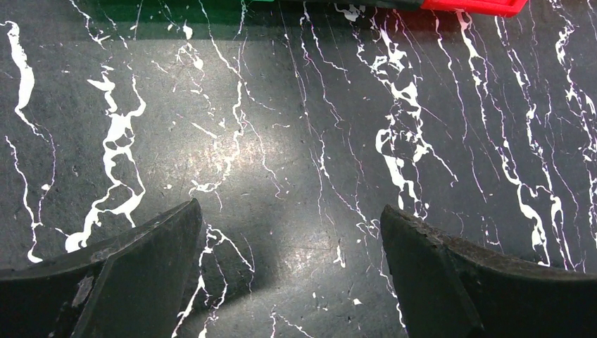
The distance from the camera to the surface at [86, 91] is 17.3 cm.
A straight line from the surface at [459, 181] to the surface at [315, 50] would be 16.9 cm long.
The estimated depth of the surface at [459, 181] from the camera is 26.9 cm.
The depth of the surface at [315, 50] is 23.2 cm.
